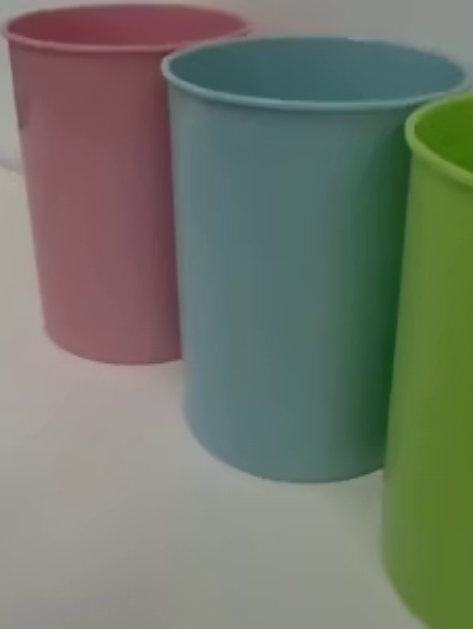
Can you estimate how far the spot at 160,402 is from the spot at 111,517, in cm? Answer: About 10.8 centimetres.
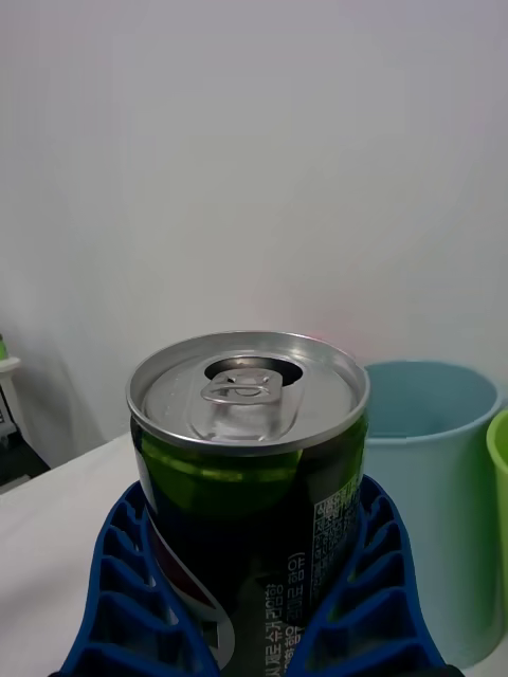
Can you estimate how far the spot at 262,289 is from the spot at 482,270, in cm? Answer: About 28.6 centimetres.
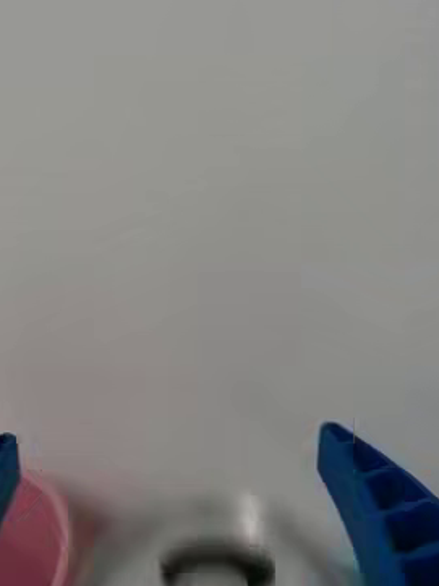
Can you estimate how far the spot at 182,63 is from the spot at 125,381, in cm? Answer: About 13.1 centimetres.
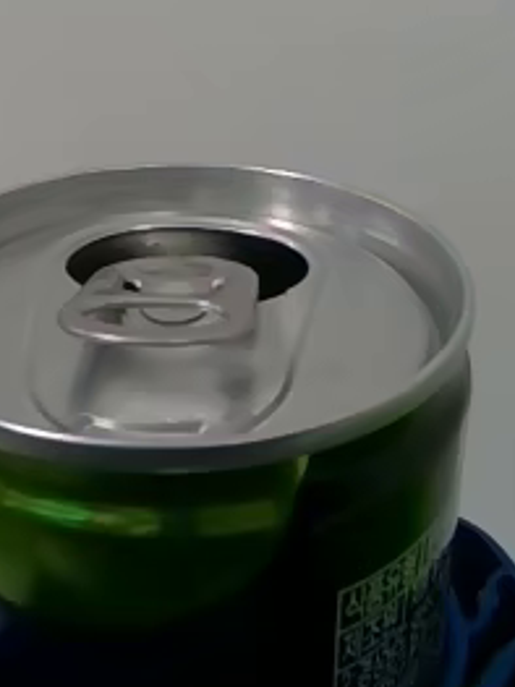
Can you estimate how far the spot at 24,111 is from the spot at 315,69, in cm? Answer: About 11.3 centimetres.
